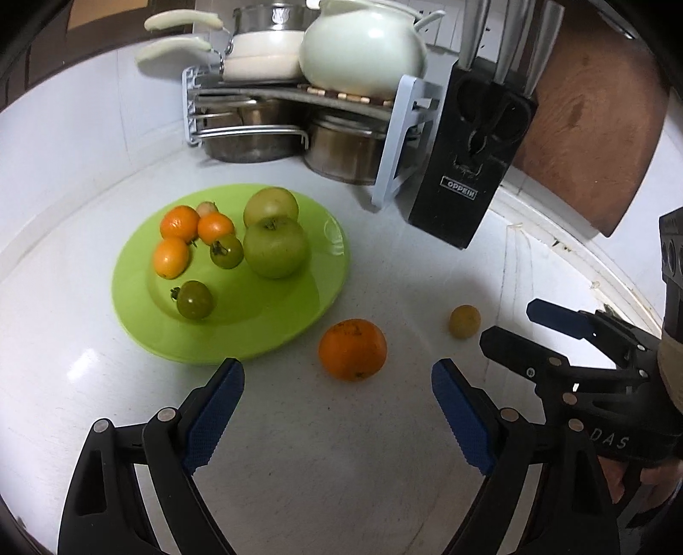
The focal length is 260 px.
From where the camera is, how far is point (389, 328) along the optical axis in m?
0.205

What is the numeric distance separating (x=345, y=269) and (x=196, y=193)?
0.656 ft

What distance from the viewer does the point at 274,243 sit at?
0.183 m

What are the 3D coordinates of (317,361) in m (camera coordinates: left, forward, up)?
(0.015, 0.177, -0.049)

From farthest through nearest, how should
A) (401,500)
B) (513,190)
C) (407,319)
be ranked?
(513,190)
(407,319)
(401,500)

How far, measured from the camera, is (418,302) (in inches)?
8.93

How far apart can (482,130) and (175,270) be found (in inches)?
11.91

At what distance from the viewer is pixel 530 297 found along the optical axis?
25.8 centimetres

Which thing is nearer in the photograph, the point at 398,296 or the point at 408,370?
the point at 408,370

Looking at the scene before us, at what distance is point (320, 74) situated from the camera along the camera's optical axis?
0.705 feet

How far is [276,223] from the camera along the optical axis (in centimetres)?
18.9

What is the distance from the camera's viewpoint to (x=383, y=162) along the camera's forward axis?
0.248 metres

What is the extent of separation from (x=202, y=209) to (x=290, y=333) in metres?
0.161

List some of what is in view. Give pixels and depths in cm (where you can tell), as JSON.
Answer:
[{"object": "small yellow fruit", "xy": [464, 321], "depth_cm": 19.4}, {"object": "green plate", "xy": [299, 316], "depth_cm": 17.9}, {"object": "dish rack", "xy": [327, 102], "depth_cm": 23.1}, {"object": "black knife block", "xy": [465, 171], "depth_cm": 23.6}, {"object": "white kettle", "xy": [363, 47]}, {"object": "brown board", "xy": [598, 128]}]

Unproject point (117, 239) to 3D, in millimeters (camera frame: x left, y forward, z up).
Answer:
(261, 224, 60)

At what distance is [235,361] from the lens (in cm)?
10.4

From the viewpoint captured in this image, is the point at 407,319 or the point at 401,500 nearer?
the point at 401,500

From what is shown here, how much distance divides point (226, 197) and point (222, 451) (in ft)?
0.828
